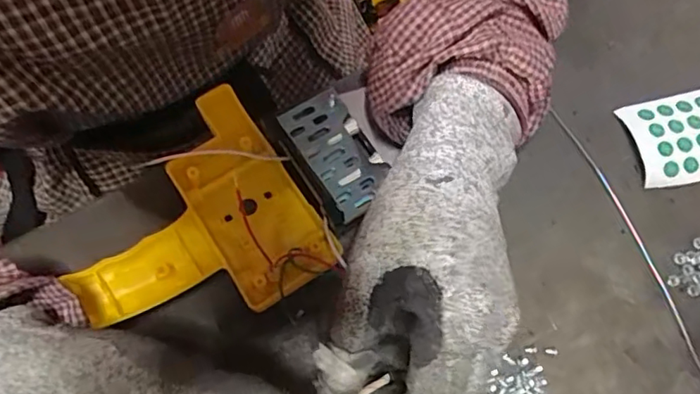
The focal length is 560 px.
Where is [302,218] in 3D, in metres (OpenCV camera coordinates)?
(-0.029, 0.013, 0.340)

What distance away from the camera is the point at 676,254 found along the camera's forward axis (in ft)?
1.103

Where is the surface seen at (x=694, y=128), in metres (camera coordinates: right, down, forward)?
(0.213, -0.043, 0.347)

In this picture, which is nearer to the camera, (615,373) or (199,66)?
(615,373)

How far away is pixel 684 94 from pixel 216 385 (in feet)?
1.096

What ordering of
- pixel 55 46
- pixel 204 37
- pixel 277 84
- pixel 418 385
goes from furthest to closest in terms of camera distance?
pixel 277 84
pixel 204 37
pixel 55 46
pixel 418 385

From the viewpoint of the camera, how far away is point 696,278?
331 mm

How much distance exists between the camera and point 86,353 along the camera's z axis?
22.4 centimetres

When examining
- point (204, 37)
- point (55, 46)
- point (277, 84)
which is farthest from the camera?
point (277, 84)

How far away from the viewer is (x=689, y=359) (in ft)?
1.045

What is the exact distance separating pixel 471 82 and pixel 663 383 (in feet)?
0.672

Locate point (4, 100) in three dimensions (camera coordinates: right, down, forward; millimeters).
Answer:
(-177, -49, 287)

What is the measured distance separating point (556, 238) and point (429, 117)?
0.131 metres

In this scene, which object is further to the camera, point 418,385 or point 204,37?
point 204,37

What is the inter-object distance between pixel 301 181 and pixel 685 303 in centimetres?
23.5

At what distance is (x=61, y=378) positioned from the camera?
21.9 cm

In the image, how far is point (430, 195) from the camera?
0.238 metres

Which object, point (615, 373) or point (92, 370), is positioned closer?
point (92, 370)

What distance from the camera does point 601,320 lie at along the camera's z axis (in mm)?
326

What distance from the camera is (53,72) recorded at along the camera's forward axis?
30.8 cm

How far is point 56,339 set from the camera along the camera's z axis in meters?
0.232

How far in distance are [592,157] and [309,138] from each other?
0.177m

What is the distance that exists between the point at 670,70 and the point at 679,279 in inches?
5.51
